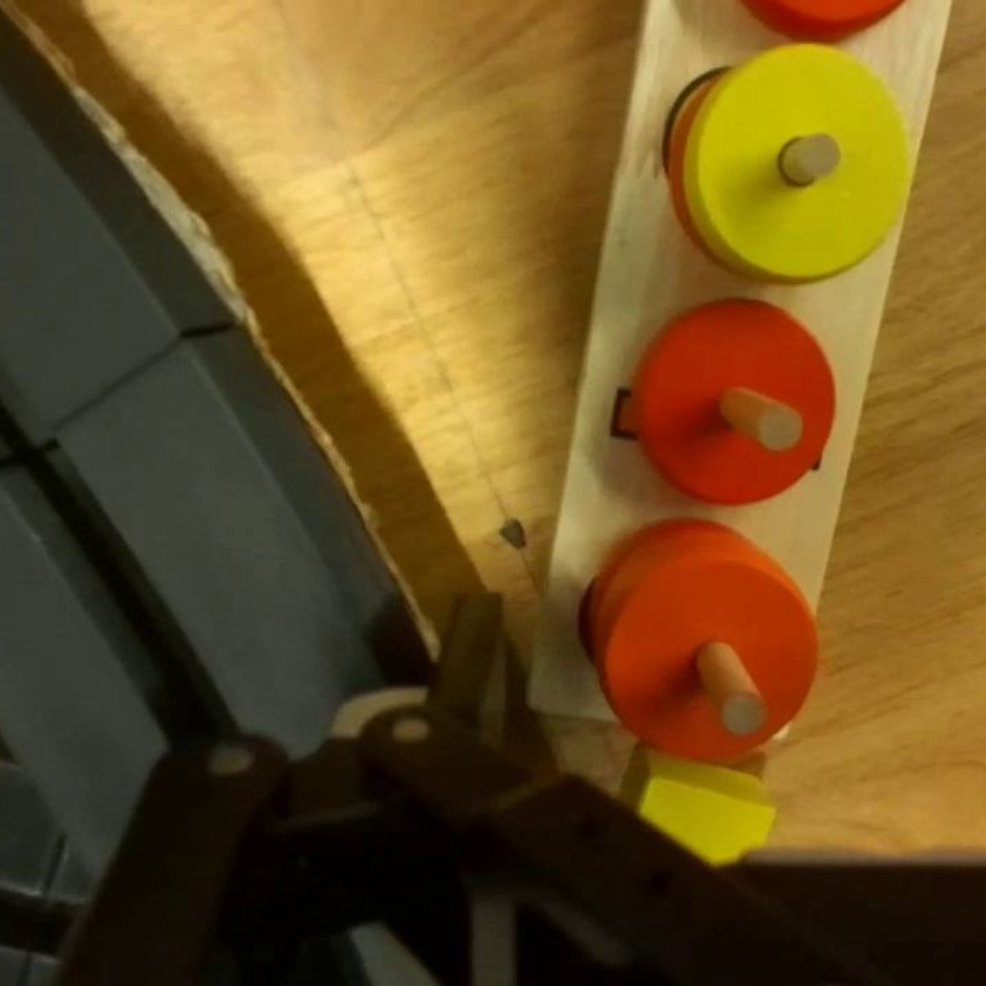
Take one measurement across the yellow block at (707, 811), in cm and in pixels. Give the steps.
Actual span ≈ 2.9 cm
Edge pixels: (623, 788), (770, 829)
Span in pixels = √((770 − 623)² + (829 − 788)²) = 153 px
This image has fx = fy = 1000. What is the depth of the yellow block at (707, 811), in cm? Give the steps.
Distance = focal length × actual span ÷ span in pixels = 1000 × 2.9 ÷ 153 = 19.0 cm
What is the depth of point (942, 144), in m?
0.195
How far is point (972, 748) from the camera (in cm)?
22.2
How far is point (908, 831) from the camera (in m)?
0.226
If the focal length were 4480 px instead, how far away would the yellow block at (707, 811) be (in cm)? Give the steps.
Distance = focal length × actual span ÷ span in pixels = 4480 × 2.9 ÷ 153 = 84.9 cm
